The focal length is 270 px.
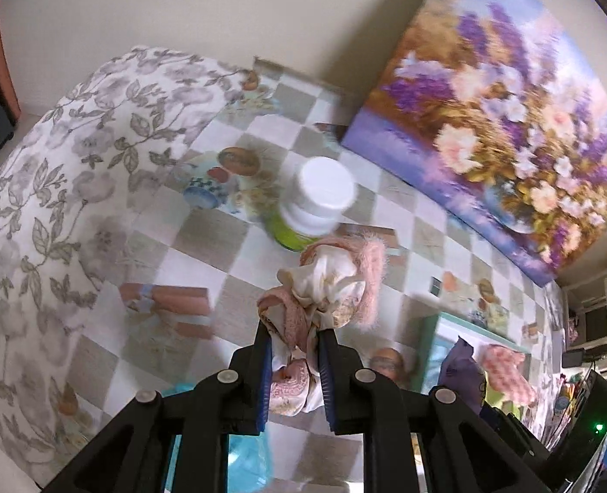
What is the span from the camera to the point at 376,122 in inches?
12.99

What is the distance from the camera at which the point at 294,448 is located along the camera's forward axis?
0.679 ft

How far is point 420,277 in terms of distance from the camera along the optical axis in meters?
0.33

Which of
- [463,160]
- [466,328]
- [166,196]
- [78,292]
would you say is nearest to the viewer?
[78,292]

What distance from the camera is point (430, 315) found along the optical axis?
0.31 meters

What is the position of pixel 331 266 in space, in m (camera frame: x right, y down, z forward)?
(0.012, 0.008, 0.110)

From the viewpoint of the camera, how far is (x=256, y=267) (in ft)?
0.87

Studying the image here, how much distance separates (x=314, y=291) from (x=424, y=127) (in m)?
0.32

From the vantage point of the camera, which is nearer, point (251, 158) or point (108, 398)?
point (108, 398)

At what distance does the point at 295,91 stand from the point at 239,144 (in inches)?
5.51

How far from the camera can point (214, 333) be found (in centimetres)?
22.9

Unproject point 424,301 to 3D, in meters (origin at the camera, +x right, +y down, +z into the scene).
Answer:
(0.158, 0.070, 0.316)

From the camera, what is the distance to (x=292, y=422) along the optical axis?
0.715 feet

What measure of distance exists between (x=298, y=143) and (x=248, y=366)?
0.32 meters

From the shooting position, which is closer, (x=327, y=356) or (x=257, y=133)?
(x=327, y=356)

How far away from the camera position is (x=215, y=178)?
0.947 feet

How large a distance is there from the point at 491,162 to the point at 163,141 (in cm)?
46.4
